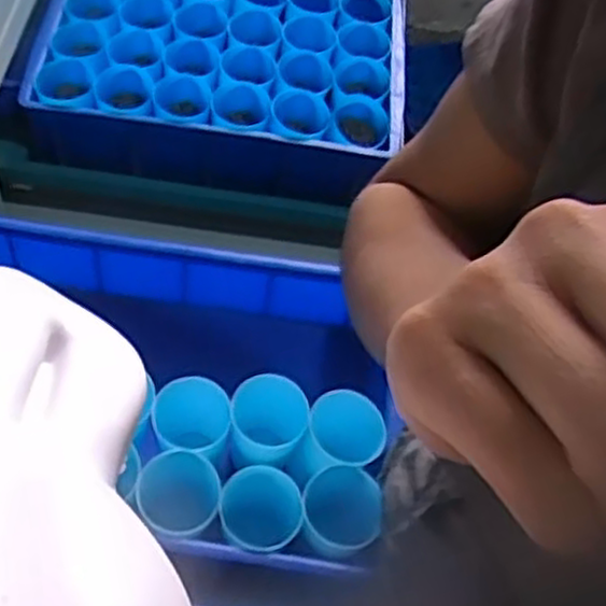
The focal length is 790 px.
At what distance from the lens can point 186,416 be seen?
0.637m

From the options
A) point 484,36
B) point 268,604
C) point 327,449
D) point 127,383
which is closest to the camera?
point 127,383

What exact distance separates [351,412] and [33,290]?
393 millimetres

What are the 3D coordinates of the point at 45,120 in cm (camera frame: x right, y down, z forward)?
(-26.6, -18.9, 79.4)

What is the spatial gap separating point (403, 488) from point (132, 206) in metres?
0.459

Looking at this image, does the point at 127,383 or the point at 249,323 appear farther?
the point at 249,323

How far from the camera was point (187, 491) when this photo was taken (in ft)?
2.004

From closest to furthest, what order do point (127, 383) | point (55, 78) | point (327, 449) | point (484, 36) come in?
point (127, 383)
point (484, 36)
point (327, 449)
point (55, 78)

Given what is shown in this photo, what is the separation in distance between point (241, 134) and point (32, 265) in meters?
0.249

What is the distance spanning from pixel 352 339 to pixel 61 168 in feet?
1.207

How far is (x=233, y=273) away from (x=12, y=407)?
1.632ft

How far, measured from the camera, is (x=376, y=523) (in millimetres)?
618

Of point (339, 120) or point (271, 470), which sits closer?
point (271, 470)

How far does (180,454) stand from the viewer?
24.46 inches

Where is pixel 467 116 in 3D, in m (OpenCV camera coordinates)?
(0.071, -0.081, 0.348)

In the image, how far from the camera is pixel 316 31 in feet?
2.950

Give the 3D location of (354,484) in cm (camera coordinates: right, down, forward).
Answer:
(3.9, 14.1, 63.3)

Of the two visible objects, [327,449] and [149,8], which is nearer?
[327,449]

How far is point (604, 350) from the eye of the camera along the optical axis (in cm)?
14.6

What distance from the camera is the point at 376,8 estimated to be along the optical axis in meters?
0.939

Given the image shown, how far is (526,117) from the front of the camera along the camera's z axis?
1.007 feet

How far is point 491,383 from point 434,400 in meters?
0.013

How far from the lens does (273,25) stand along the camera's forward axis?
0.892 metres
